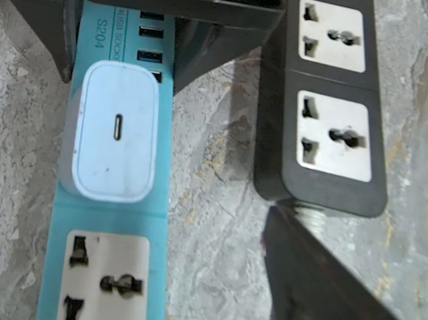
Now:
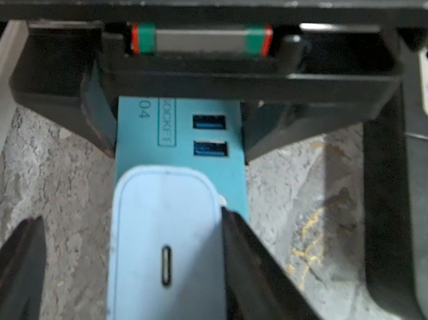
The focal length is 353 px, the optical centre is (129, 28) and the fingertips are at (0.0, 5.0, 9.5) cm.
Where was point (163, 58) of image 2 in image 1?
out of view
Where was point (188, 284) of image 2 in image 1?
[133, 139]
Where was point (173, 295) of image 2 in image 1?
[121, 145]
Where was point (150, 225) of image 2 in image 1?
[108, 100]
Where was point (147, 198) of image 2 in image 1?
[109, 81]
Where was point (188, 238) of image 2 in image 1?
[136, 110]
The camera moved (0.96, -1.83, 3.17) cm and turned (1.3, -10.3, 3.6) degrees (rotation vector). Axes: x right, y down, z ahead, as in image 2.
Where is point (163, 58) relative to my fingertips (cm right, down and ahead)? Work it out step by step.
Same point in image 1: out of view, so can't triangulate
Depth by eye ≈ 8.3 cm
Right of the camera = (x − centre x) × depth ÷ focal length = (163 − 129) × 8.3 ÷ 353 = 0.8 cm
Down from the camera = (y − centre y) × depth ÷ focal length = (58 − 28) × 8.3 ÷ 353 = 0.7 cm
From the fingertips = (right, down, depth) − fingertips = (0.8, 0.7, 8.3) − (0.0, 5.0, 9.5) = (0.8, -4.3, -1.2) cm
Would closing now pinch that exact spot? no
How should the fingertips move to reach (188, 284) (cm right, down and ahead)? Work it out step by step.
Same point in image 1: (133, 139)
Lens distortion: small
Without the rotation = (133, 139) rotated by (-1.3, 10.3, -3.6) degrees = (205, 148)
Parallax in y = 148 − 284 = -136 px
Pixels from centre = 148 − 28 = 120 px
Depth = (focal length × move down − pixels from centre × move ahead) ÷ parallax = (353 × (-1.83) − 120 × 3.17) ÷ (-136) = (-645.99 − 380.4) ÷ (-136) = -1026.39 ÷ (-136) = 7.5 cm
Right of the camera ≈ 1.3 cm
Down from the camera ≈ 5.1 cm
From the fingertips = (right, down, depth) − fingertips = (1.3, 5.1, 7.5) − (0.0, 5.0, 9.5) = (1.3, 0.1, -2.0) cm
Would closing now pinch that exact spot? yes
